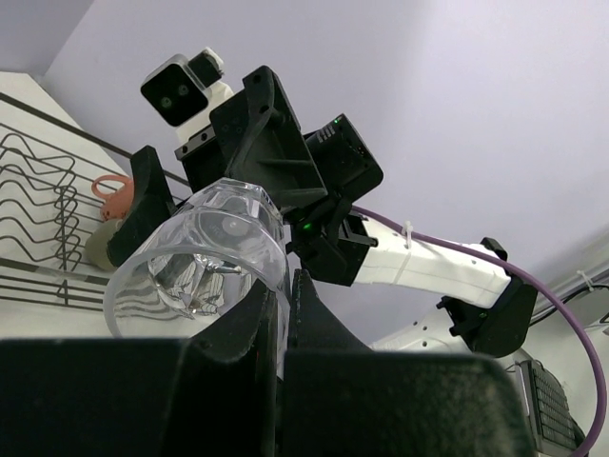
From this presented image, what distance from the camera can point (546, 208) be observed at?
70.9cm

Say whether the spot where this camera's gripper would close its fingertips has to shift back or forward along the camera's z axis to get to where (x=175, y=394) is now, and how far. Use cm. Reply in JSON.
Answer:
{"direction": "back", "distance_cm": 11.5}

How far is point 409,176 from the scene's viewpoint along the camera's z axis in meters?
0.720

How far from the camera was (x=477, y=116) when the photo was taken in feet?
2.190

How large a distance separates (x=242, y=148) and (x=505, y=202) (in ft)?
2.187

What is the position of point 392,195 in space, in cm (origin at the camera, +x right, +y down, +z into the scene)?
(17.7, -7.0, 73.8)

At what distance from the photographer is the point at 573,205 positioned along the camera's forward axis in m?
0.700

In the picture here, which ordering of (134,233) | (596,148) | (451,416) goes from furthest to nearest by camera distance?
(596,148) > (134,233) > (451,416)

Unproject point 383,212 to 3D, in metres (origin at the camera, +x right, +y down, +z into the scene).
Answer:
(0.161, -0.036, 0.752)

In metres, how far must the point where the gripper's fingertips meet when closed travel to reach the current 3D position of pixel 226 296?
0.030

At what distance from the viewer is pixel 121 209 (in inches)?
22.33

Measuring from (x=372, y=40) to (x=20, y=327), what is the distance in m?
0.660

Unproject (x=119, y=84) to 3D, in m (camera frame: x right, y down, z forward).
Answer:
(-0.362, -0.289, 0.728)

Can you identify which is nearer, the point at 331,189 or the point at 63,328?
the point at 331,189

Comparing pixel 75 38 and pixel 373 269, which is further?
pixel 75 38

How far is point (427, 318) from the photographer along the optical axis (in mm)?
501

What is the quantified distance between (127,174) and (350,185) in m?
0.591

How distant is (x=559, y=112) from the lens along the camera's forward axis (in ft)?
2.127

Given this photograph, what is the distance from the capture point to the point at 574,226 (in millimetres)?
713

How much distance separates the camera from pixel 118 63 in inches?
28.09

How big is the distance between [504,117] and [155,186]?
2.091 feet

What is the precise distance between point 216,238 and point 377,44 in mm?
638

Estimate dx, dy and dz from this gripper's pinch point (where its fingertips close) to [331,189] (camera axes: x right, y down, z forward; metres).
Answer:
(0.032, -0.054, 0.187)

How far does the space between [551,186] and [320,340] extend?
0.777 meters

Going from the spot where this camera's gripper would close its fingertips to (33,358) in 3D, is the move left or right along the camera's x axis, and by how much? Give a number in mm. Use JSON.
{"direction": "left", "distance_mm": 18}

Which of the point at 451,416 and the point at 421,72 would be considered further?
the point at 421,72

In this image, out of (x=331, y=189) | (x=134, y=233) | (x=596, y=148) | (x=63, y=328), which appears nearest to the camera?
(x=134, y=233)
